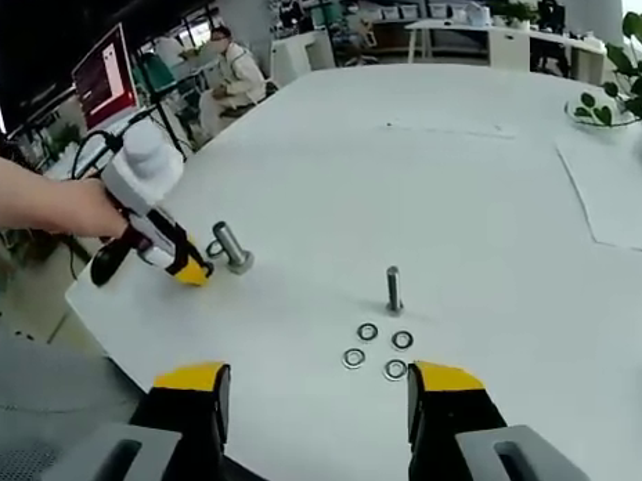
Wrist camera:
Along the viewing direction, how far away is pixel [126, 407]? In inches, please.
9.4 in.

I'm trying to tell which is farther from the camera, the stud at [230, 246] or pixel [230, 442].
The stud at [230, 246].

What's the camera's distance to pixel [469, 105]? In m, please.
0.557 m.

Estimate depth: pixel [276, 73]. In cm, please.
316.4 cm.

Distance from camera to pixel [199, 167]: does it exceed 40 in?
No.

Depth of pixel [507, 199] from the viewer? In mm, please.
329 mm.

